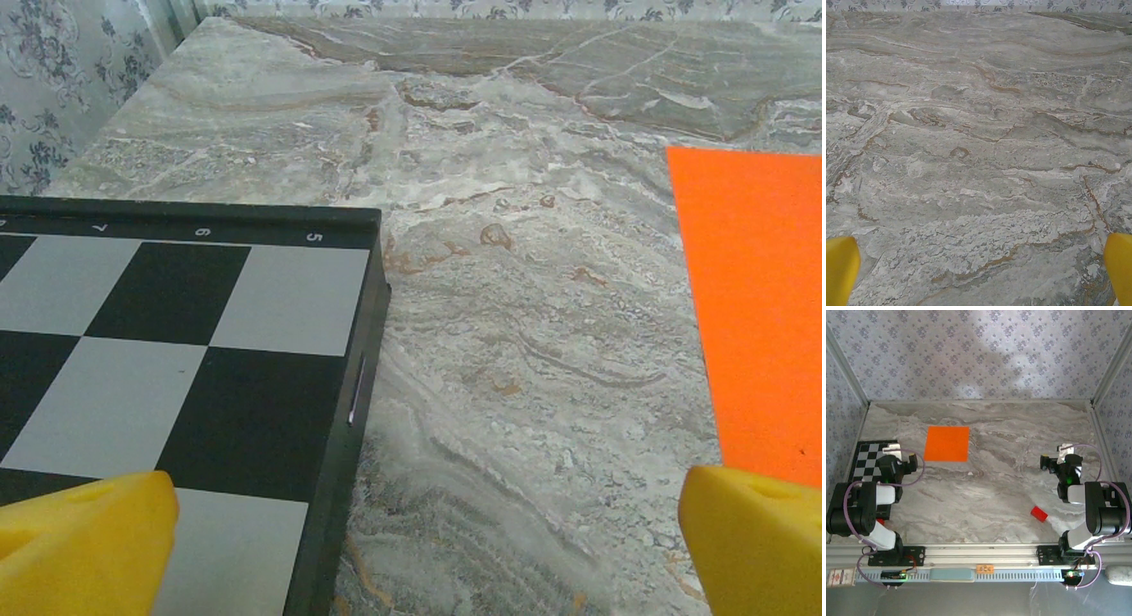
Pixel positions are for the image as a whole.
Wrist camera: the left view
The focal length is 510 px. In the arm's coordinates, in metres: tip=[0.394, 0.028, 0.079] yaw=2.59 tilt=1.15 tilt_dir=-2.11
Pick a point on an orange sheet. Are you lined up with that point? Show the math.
Orange sheet: at (758, 321)
Spot straight below the gripper: (432, 578)
Error right in the image ≈ 0.124 m
Error up in the image ≈ 0.085 m
Image right, in the arm's axes = (cos(yaw), sin(yaw)) = (cos(2.59), sin(2.59)) = (-0.852, 0.524)
Image up, in the arm's axes = (-sin(yaw), cos(yaw)) = (-0.524, -0.852)
Move = error right * image right + error up * image up = 0.124 * (-0.852, 0.524) + 0.085 * (-0.524, -0.852) = (-0.150, -0.007) m
Target = tip + move = (0.394, 0.028) + (-0.150, -0.007) = (0.244, 0.021) m
Distance to move = sqrt((-0.150)^2 + (-0.007)^2) = 0.150 m
Lined up (within 0.02 m)? 0.150 >= 0.02, so no
